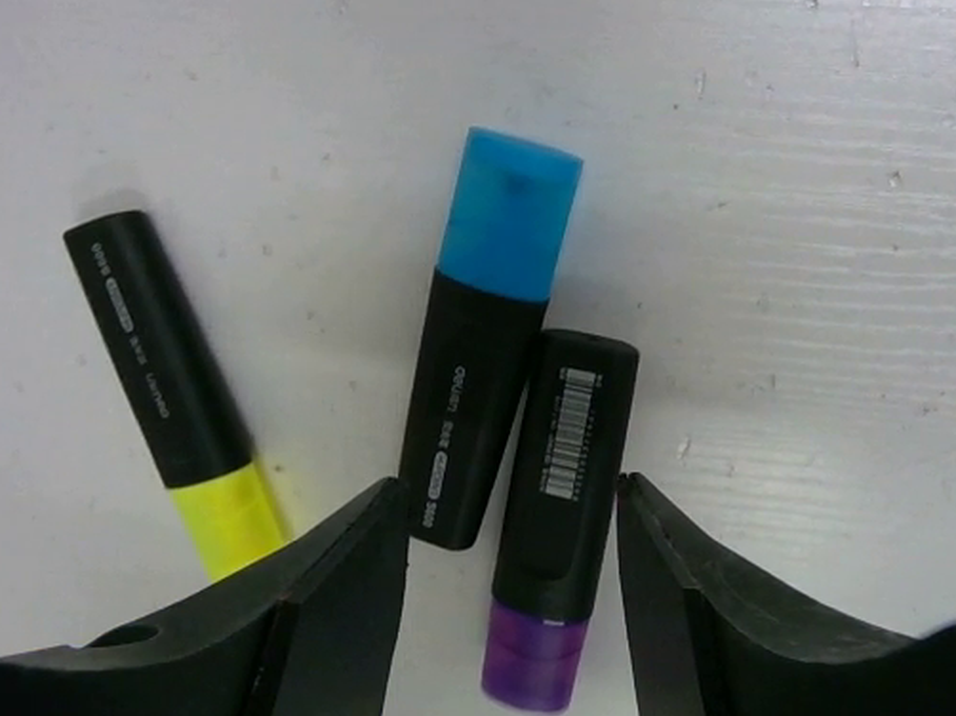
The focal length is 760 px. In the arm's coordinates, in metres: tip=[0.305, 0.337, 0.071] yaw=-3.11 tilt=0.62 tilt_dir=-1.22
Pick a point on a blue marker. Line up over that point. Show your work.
Blue marker: pixel (488, 332)
Going straight down, the gripper lands at: (543, 443)
Error right in the image: about -0.012 m
Error up in the image: about 0.026 m
Image right, in the arm's axes = (cos(yaw), sin(yaw)) = (cos(-3.11), sin(-3.11)) = (-1.000, -0.032)
Image up, in the arm's axes = (-sin(yaw), cos(yaw)) = (0.032, -1.000)
Move = error right * image right + error up * image up = -0.012 * (-1.000, -0.032) + 0.026 * (0.032, -1.000) = (0.013, -0.026) m
Goal = tip + move = (0.305, 0.337) + (0.013, -0.026) = (0.318, 0.311) m
Distance to move = sqrt(0.013^2 + (-0.026)^2) = 0.029 m
Lined up before moving (within 0.02 m)? 0.029 >= 0.02, so no
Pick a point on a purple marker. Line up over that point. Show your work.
Purple marker: pixel (560, 522)
Going straight down, the gripper lands at: (543, 443)
Error right in the image: about 0.003 m
Error up in the image: about -0.020 m
Image right, in the arm's axes = (cos(yaw), sin(yaw)) = (cos(-3.11), sin(-3.11)) = (-1.000, -0.032)
Image up, in the arm's axes = (-sin(yaw), cos(yaw)) = (0.032, -1.000)
Move = error right * image right + error up * image up = 0.003 * (-1.000, -0.032) + (-0.020) * (0.032, -1.000) = (-0.004, 0.020) m
Goal = tip + move = (0.305, 0.337) + (-0.004, 0.020) = (0.301, 0.357) m
Distance to move = sqrt((-0.004)^2 + 0.020^2) = 0.02040 m
Lined up before moving (within 0.02 m)? 0.02040 >= 0.02, so no
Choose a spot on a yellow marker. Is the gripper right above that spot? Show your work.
Yellow marker: pixel (172, 389)
Going straight down, the gripper lands at: (543, 443)
Error right in the image: about -0.099 m
Error up in the image: about 0.008 m
Image right, in the arm's axes = (cos(yaw), sin(yaw)) = (cos(-3.11), sin(-3.11)) = (-1.000, -0.032)
Image up, in the arm's axes = (-sin(yaw), cos(yaw)) = (0.032, -1.000)
Move = error right * image right + error up * image up = -0.099 * (-1.000, -0.032) + 0.008 * (0.032, -1.000) = (0.099, -0.005) m
Goal = tip + move = (0.305, 0.337) + (0.099, -0.005) = (0.404, 0.332) m
Distance to move = sqrt(0.099^2 + (-0.005)^2) = 0.099 m
Lined up (within 0.02 m)? 0.099 >= 0.02, so no
